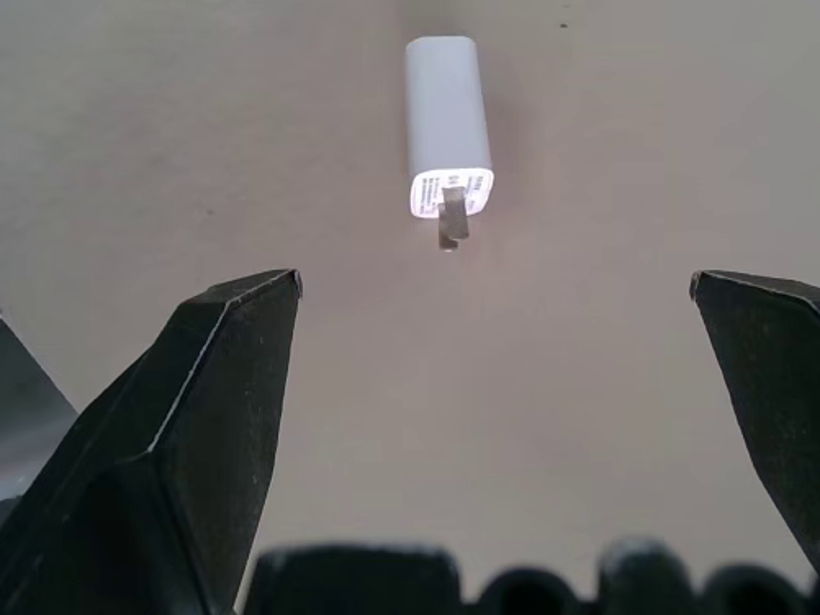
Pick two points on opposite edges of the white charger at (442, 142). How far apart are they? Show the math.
True size ≈ 2.4 cm
Opposite edges: (407, 144), (486, 141)
Size in the image = √((486 − 407)² + (144 − 141)²) = 79 px
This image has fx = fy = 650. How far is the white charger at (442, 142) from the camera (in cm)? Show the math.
Distance = focal length × true size / size in the image = 650 × 2.4 / 79 = 19.7 cm
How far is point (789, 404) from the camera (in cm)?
7.7
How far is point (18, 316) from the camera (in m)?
0.204
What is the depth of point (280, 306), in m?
0.096
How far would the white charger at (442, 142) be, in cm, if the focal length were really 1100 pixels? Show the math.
Distance = focal length × true size / size in the image = 1100 × 2.4 / 79 = 33.4 cm
